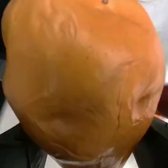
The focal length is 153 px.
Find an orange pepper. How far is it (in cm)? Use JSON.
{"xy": [82, 80], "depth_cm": 6.0}
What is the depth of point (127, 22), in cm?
6.3
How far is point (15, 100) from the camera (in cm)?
6.6
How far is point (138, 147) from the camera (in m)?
0.081
